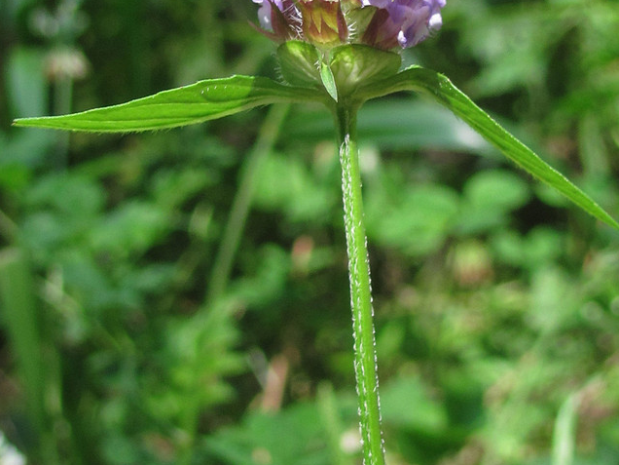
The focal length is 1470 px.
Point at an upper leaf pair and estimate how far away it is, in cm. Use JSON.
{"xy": [321, 89], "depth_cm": 18.6}
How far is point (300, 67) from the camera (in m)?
0.184
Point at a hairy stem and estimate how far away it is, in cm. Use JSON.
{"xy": [366, 363], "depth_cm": 17.6}
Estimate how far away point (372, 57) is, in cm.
18.1
